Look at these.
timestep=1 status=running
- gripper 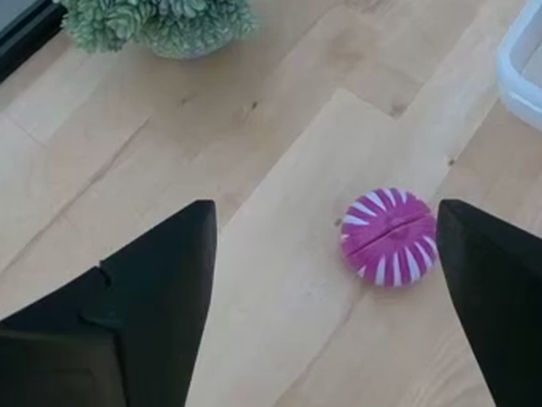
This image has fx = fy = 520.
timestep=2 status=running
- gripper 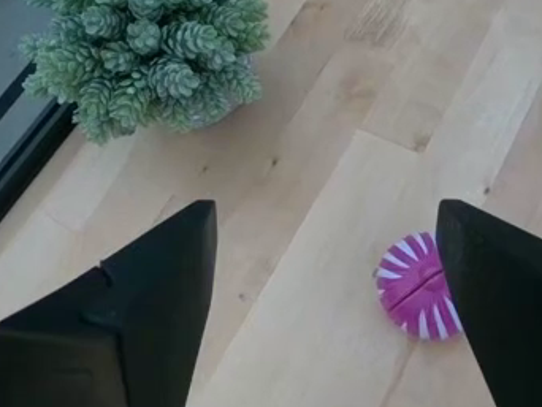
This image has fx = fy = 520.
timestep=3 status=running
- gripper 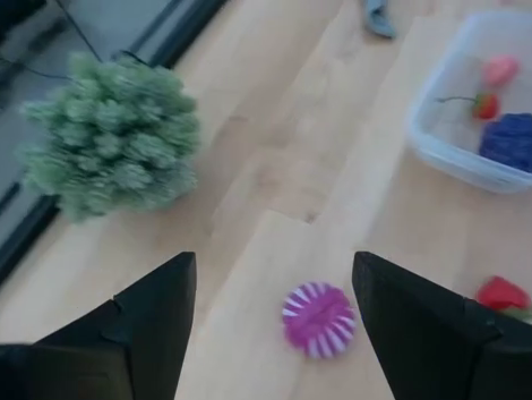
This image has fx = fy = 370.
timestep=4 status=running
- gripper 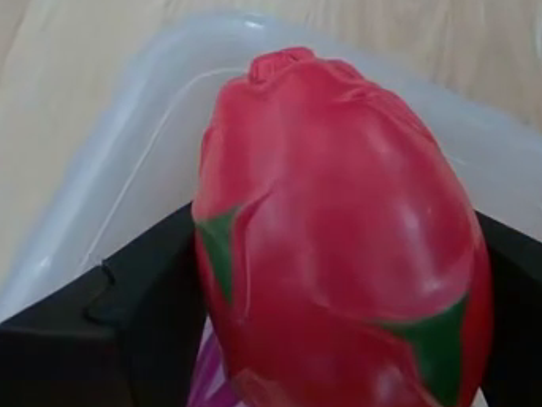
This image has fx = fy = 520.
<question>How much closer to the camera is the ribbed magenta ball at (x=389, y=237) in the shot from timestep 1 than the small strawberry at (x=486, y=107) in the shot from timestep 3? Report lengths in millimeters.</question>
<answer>63 mm</answer>
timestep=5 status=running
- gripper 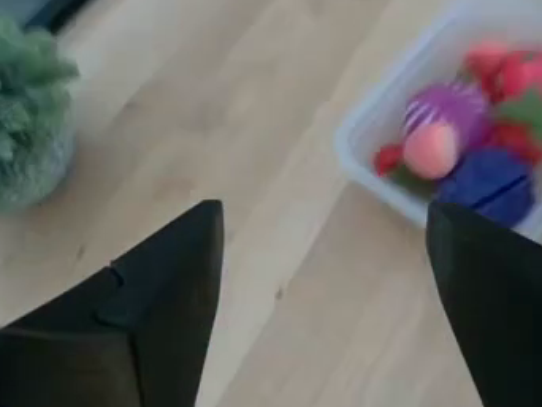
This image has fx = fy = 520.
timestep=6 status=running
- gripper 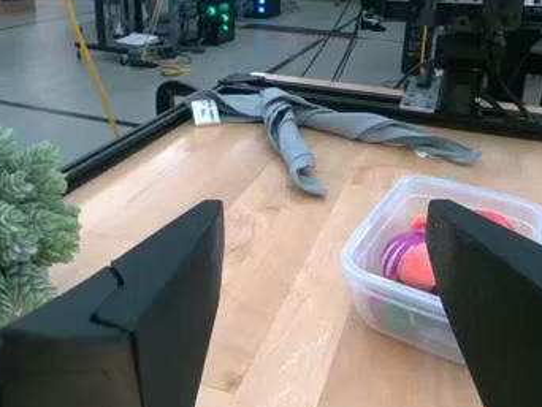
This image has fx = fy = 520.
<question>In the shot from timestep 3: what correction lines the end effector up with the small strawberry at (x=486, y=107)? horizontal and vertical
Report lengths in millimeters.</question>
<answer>right 215 mm; up 28 mm</answer>
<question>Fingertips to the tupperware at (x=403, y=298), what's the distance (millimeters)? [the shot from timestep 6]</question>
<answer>223 mm</answer>
